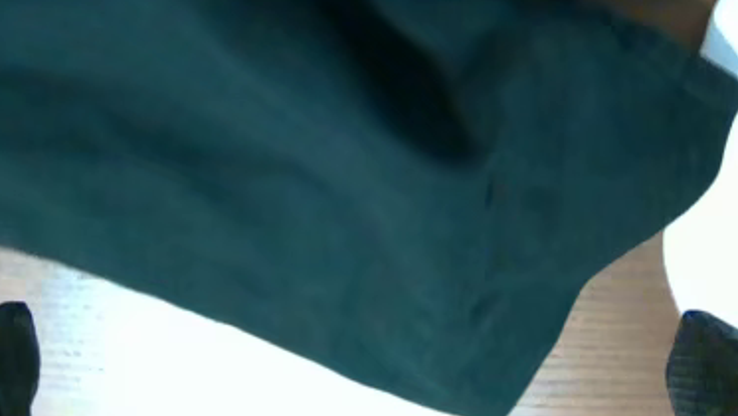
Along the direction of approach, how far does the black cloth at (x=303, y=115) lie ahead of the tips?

7.0 centimeters

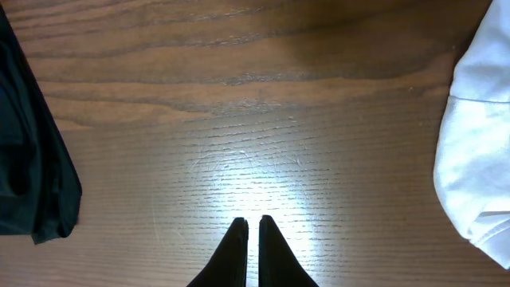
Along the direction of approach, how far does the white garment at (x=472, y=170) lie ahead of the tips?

6.2 centimeters

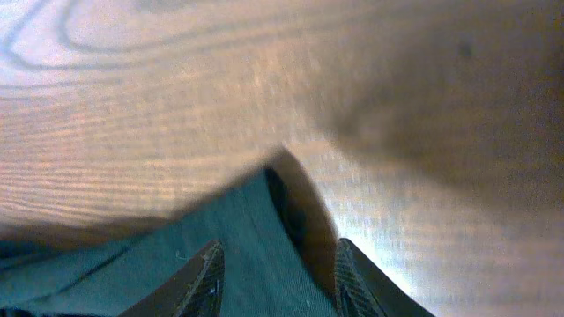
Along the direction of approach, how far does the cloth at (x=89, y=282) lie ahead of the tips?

8.1 centimeters

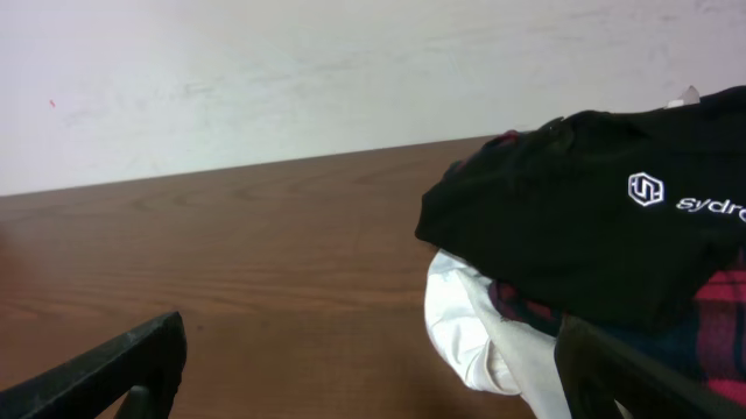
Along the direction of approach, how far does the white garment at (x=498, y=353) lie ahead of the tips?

11.4 centimeters

